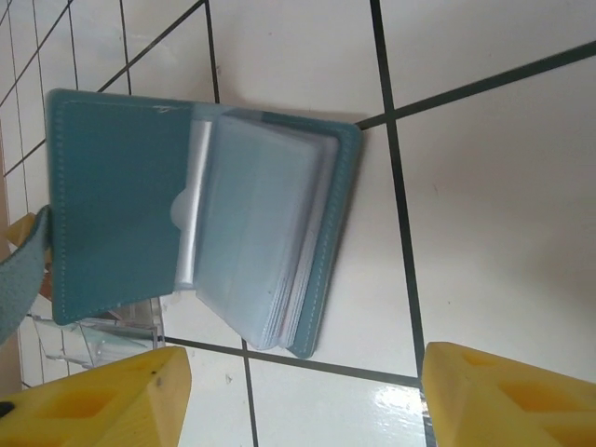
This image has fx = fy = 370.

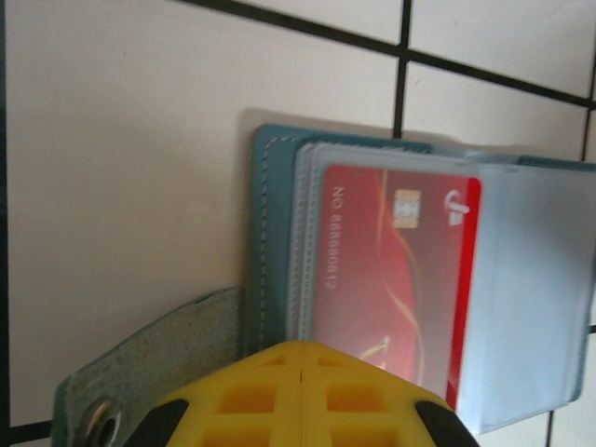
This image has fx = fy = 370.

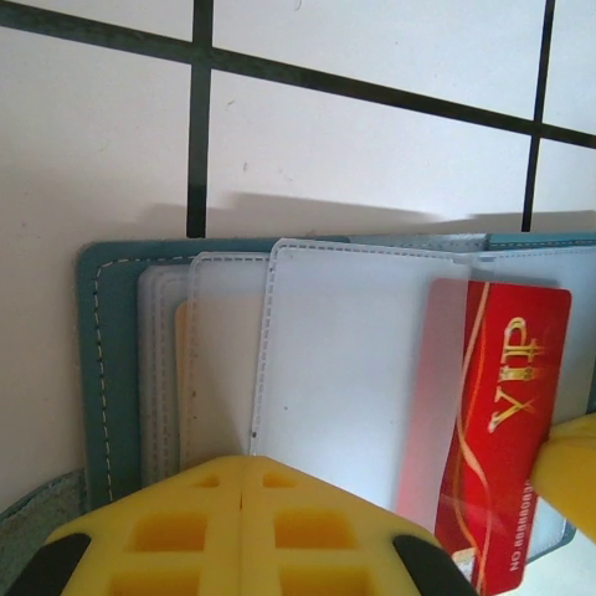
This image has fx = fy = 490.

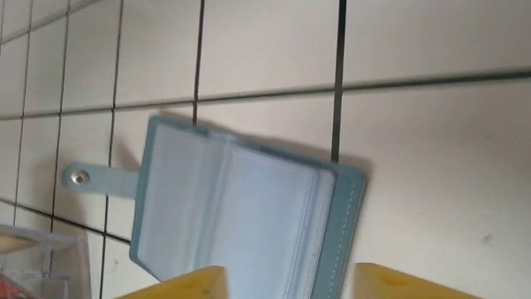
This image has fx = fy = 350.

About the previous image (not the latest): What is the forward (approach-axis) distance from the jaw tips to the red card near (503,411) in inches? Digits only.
1.2
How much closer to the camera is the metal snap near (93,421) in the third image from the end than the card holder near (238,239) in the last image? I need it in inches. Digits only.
4.1
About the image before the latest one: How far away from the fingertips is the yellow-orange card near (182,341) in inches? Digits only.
1.2
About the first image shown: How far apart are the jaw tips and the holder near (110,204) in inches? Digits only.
4.5
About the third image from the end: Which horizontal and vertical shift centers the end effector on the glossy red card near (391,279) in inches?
right 1.0, up 0.4
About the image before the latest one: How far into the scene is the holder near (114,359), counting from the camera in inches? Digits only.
3.4
